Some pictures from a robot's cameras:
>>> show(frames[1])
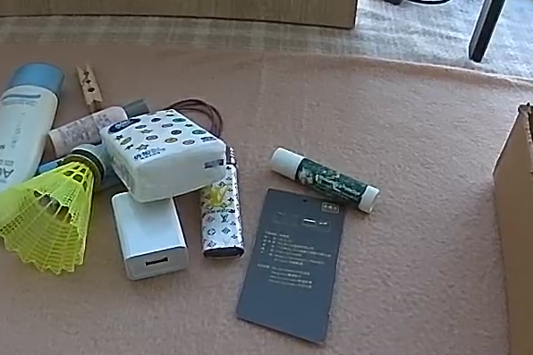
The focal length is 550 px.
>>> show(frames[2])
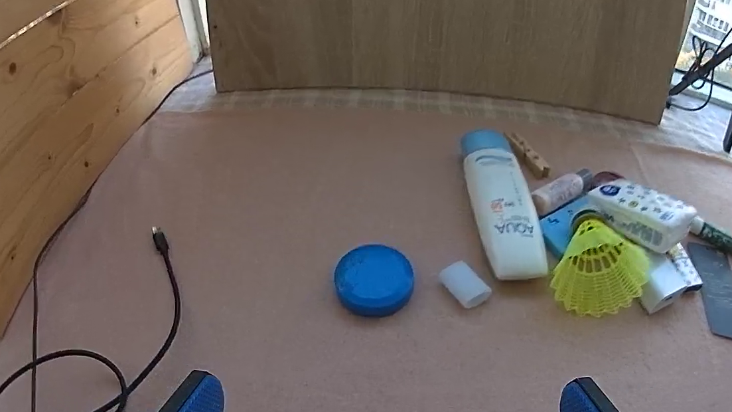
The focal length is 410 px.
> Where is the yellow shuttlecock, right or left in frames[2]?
right
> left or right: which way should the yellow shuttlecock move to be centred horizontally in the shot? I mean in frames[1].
right
